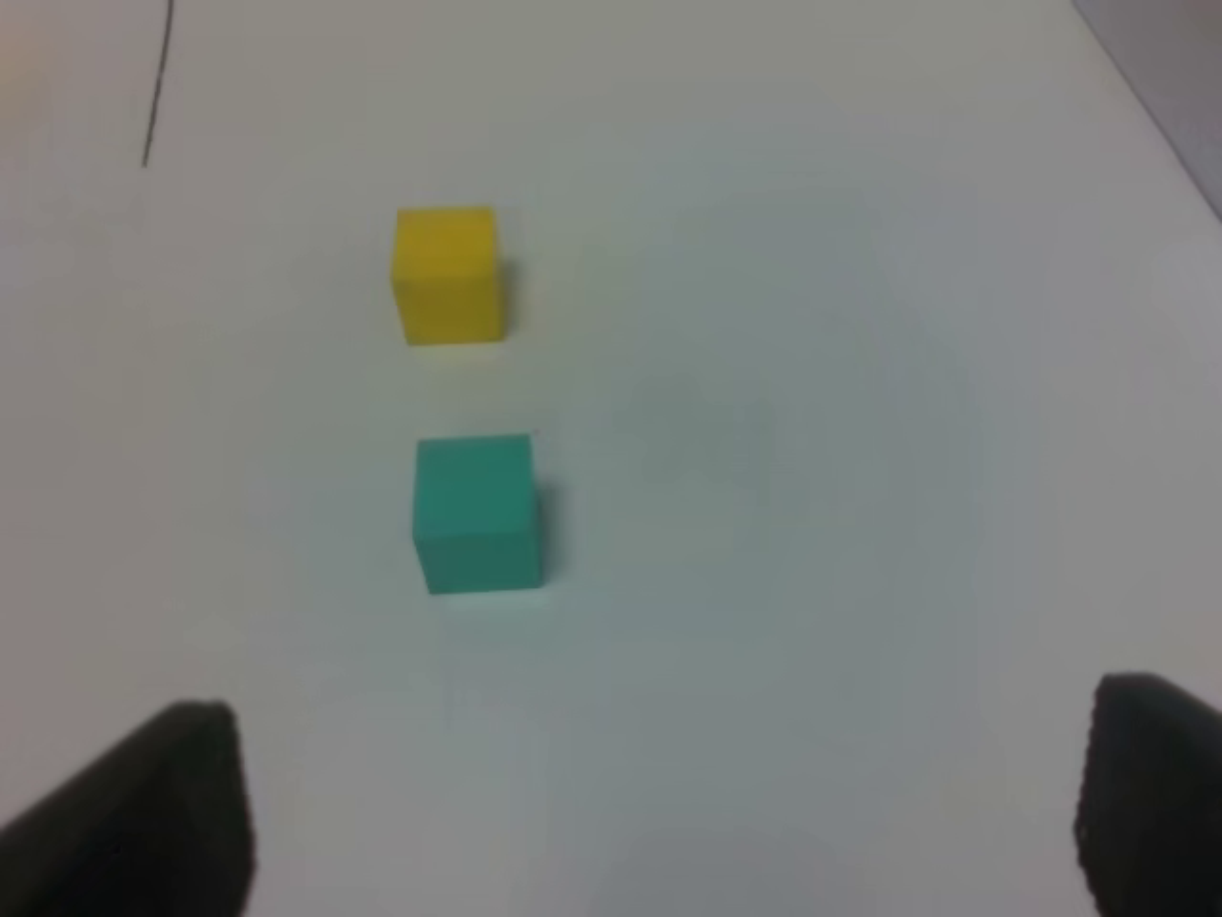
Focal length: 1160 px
width of the teal cube seen at (478,539) (cm) ... 4.0
the yellow cube seen at (447,258) est. width (cm) ... 4.1
